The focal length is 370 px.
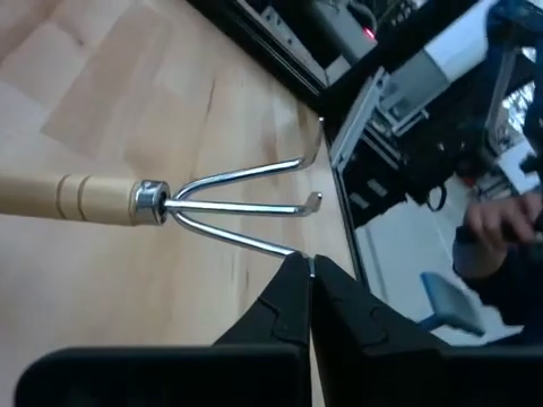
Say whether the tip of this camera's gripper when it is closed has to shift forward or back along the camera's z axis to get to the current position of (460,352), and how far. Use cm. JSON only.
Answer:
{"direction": "back", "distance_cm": 7.4}

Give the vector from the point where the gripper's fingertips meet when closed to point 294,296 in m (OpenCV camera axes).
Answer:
(-0.006, 0.000, -0.032)

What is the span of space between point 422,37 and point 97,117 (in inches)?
16.26

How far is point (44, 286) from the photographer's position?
0.149 metres

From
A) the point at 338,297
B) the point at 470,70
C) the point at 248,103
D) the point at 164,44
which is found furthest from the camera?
the point at 470,70

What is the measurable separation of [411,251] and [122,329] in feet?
8.966

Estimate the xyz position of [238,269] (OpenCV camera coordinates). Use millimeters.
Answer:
(-22, 43, 237)

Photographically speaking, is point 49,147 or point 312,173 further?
point 312,173

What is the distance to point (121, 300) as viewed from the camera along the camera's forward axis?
0.554ft

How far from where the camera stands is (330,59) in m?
0.669

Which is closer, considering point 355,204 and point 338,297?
point 338,297

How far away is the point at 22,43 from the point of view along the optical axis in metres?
0.211

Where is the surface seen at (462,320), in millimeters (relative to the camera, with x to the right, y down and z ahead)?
(364, 224, 690)

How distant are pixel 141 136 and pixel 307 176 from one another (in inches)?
7.60

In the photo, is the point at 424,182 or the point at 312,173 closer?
the point at 312,173

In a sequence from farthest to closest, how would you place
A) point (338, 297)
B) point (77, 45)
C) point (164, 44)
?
point (164, 44) → point (77, 45) → point (338, 297)

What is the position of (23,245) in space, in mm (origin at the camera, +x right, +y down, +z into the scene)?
(-103, 18, 152)

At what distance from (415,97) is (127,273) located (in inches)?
142.40

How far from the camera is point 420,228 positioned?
312.1 cm

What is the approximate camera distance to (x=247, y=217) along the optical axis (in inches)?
10.83

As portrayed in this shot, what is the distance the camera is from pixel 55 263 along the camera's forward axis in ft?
0.517

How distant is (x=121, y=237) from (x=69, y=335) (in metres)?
0.055

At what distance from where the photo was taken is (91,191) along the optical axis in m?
0.109

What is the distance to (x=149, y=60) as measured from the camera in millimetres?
298

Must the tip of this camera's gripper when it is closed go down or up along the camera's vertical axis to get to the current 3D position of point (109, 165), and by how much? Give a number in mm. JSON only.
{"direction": "up", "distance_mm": 42}

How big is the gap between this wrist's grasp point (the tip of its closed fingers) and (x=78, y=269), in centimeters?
11.1

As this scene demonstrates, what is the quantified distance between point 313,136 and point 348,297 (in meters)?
0.413
